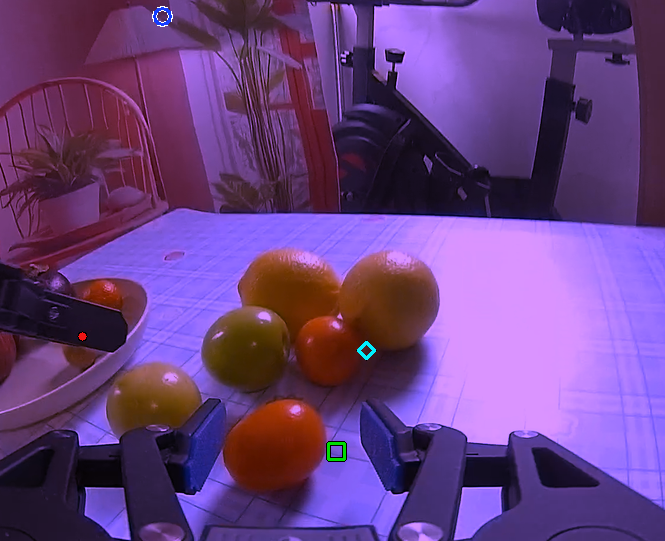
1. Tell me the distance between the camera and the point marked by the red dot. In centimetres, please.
15.3 cm.
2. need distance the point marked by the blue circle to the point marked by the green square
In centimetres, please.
102.9 cm.
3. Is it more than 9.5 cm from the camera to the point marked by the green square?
Yes.
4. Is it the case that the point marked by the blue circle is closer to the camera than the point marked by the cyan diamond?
No.
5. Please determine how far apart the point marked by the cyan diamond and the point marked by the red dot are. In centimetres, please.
16.1 cm.
